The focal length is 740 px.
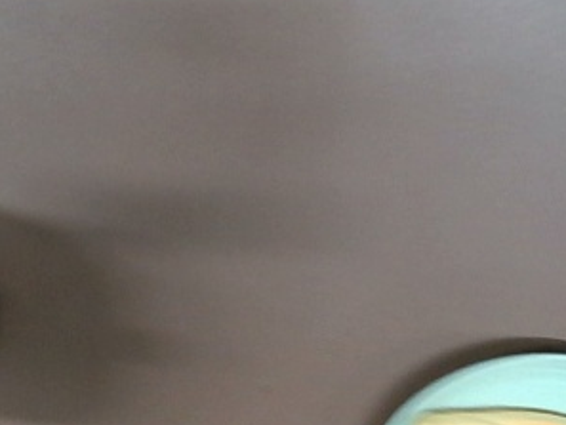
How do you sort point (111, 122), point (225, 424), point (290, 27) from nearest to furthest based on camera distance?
point (290, 27)
point (111, 122)
point (225, 424)

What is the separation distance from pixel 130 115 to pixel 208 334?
13.5 cm

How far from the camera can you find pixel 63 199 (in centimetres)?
41.9

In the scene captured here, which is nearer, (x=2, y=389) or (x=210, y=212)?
(x=210, y=212)

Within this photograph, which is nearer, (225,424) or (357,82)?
(357,82)

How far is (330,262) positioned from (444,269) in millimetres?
62

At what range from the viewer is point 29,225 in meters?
0.43

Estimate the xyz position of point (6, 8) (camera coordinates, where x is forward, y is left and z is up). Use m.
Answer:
(0.391, 0.149, 0.110)

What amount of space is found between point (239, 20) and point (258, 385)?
0.21 metres

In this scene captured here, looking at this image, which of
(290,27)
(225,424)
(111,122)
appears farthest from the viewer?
(225,424)

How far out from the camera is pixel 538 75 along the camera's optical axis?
0.37m

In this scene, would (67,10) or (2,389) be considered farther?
(2,389)

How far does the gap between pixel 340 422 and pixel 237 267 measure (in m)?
0.11

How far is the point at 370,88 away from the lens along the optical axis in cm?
38.2

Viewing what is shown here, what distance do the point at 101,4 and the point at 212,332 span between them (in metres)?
0.19

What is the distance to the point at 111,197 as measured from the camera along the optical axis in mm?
415

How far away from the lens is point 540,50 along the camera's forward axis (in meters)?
0.37

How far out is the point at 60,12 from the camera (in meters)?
0.39

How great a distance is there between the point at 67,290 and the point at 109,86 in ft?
0.41

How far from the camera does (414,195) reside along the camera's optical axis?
1.293 ft

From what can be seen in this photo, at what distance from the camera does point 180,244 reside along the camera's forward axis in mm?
419

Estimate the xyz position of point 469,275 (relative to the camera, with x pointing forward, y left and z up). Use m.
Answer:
(0.403, -0.101, -0.034)

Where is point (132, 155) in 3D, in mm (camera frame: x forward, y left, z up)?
(407, 84, 32)
